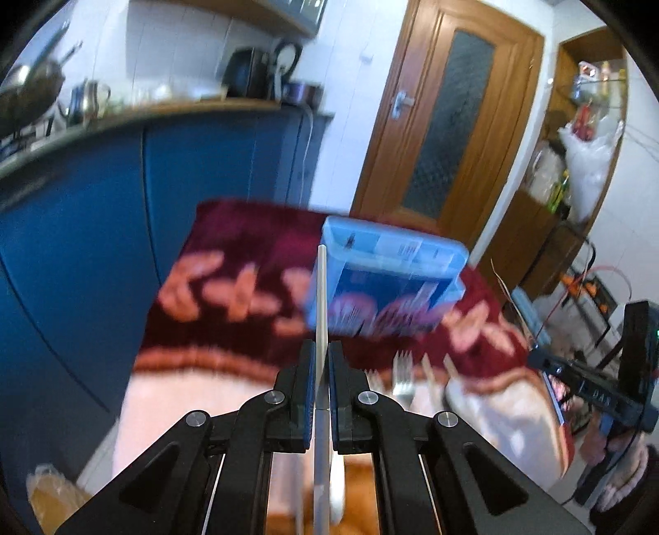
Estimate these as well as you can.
[request] The surface at x=484, y=257 farther than the surface at x=148, y=305 by? [millimetres]
[reply] ~717 mm
[request] The surface at x=220, y=357 farther than the surface at x=246, y=417 by? [millimetres]
[reply] ~165 mm
[request] The surface at x=227, y=207 farther than the surface at x=193, y=431 by? [millimetres]
[reply] ~413 mm
[request] Does the surface at x=356, y=137 lie beyond 600 mm of the camera? True or false?
[reply] true
[request] Tell me how far it is between the surface at x=356, y=137 and the surface at x=227, y=207. [millimetres]
[reply] ~1211 mm
